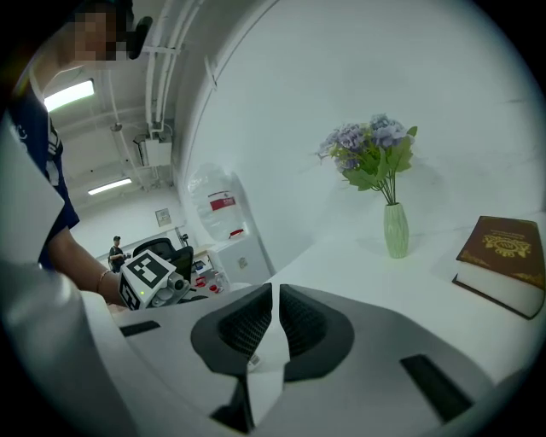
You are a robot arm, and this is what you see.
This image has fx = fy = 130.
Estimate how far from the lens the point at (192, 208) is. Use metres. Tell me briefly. Around 2.59 m.
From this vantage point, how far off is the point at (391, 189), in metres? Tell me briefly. 0.21 m from the camera.
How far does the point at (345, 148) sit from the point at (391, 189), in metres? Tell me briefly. About 0.15 m apart.
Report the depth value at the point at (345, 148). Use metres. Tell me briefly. Somewhere near 0.18 m.
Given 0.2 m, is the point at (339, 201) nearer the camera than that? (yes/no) no
